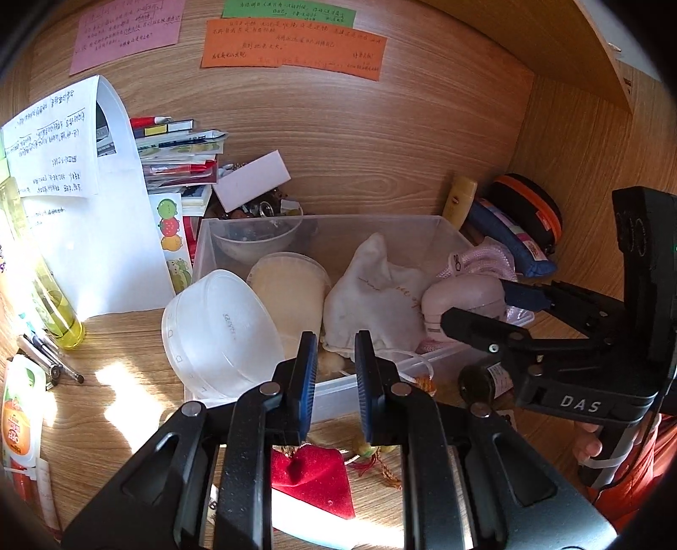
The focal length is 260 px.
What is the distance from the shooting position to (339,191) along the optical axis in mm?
345

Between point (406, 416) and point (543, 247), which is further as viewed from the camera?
point (543, 247)

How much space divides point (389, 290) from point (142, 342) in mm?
219

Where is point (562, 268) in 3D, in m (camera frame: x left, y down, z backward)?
(-0.390, -0.010, -0.329)

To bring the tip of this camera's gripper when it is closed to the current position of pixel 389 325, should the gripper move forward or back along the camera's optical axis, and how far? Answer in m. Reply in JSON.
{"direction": "forward", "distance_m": 0.038}

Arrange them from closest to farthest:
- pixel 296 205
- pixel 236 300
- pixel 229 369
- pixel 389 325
pixel 229 369 < pixel 236 300 < pixel 389 325 < pixel 296 205

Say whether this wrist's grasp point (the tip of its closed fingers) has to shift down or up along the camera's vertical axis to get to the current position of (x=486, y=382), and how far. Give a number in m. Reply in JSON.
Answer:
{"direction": "down", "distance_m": 0.050}

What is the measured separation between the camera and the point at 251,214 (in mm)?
241

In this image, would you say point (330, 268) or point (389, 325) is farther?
point (330, 268)

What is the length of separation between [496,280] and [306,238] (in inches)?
6.82

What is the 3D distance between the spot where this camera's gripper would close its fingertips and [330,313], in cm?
5.4

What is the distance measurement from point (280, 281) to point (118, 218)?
0.465 ft

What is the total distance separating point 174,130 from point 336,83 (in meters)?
0.186

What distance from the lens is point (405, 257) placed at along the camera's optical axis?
0.998ft

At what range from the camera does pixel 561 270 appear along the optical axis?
13.03 inches

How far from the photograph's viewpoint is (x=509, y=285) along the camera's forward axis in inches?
6.28

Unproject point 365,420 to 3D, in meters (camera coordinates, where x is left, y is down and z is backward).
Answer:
(-0.008, 0.046, -0.072)

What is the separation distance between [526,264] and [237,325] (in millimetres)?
363

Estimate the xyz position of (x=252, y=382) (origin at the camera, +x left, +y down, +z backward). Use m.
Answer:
(0.039, 0.048, -0.105)

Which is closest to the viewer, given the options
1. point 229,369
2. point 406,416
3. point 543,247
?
point 406,416

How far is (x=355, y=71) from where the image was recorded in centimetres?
23.8

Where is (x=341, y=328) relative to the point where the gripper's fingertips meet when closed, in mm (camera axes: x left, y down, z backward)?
(-2, 3, -49)

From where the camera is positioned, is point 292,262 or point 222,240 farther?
point 222,240

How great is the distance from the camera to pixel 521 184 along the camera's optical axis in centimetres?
33.7

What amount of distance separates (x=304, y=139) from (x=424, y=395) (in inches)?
11.73

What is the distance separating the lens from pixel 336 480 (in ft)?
0.406

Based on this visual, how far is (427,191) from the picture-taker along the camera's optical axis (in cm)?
39.6
